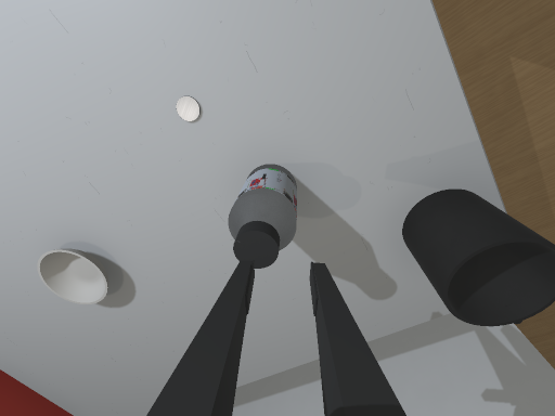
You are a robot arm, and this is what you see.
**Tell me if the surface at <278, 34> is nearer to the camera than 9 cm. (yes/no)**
No.

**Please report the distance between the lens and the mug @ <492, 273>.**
About 24.5 cm.

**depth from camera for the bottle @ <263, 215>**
About 18.1 cm.

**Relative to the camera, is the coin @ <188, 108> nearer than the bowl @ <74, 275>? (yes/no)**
Yes.

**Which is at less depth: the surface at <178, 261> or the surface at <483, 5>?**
The surface at <178, 261>.

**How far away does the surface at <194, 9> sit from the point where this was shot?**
About 20.8 cm.

